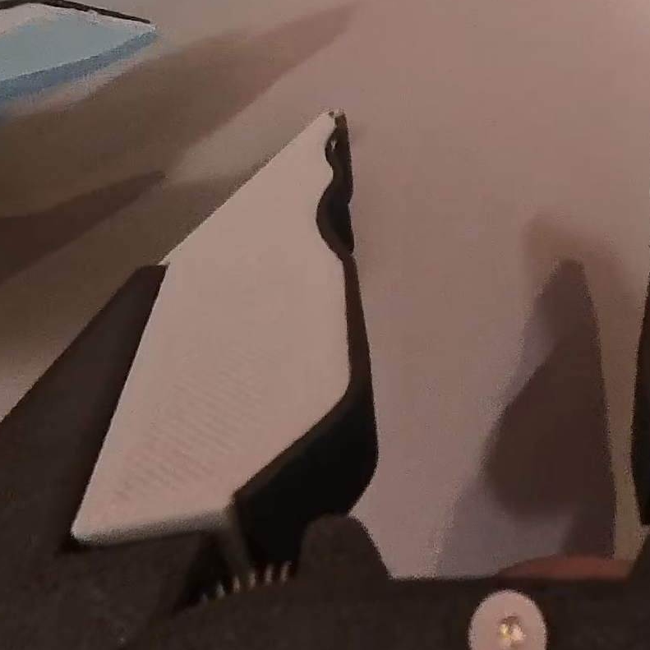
Question: How much distance separates the camera from the spot at pixel column 396, row 233? No need to be exact.
Answer: 8 in

Question: Tell me how far it is between the spot at pixel column 183, row 102 and the spot at pixel column 325, row 467. No need to be exact.
Answer: 8 in

Question: the spot at pixel column 413, row 566 further from lens than the spot at pixel column 190, row 85
Yes or no?
Answer: no

Question: What's the z-distance of the spot at pixel column 297, row 530 from the camera? No need to be exact.
Answer: 3 in

Question: The spot at pixel column 131, row 133: less than 20 in from camera? Yes or no?
Answer: yes

